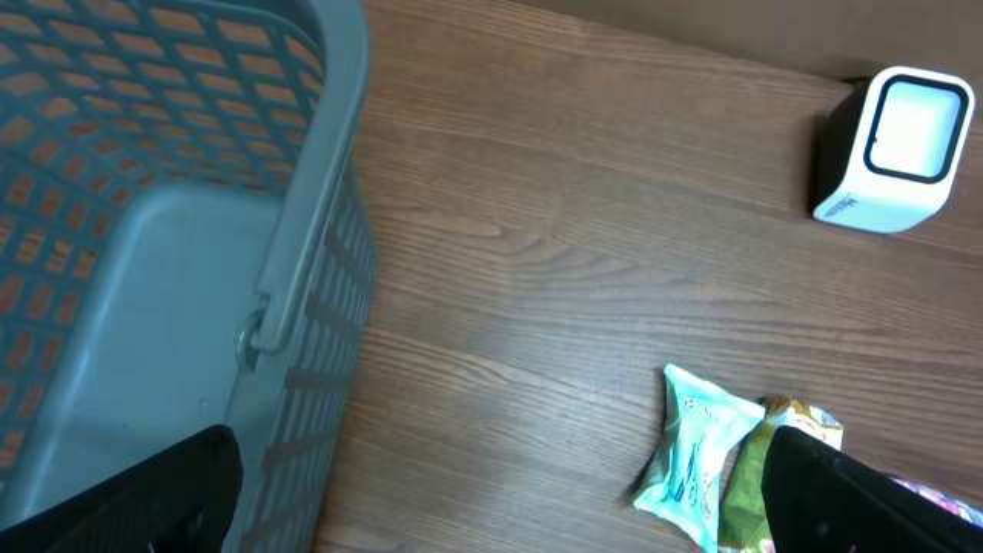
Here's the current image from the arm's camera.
remaining fingertip advance to the pale green tissue packet at pixel column 711, row 417 ... 24.4 centimetres
the pale green tissue packet at pixel column 711, row 417 L-R distance from jaws ... right: 17.8 centimetres
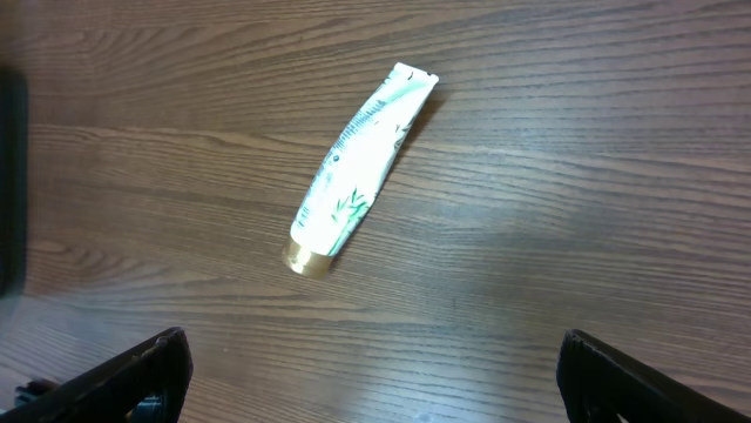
remaining fingertip advance to the tube at pixel column 347, row 181 ... 24.4 centimetres
the tube at pixel column 347, row 181 L-R distance from jaws ... left: 2.3 centimetres
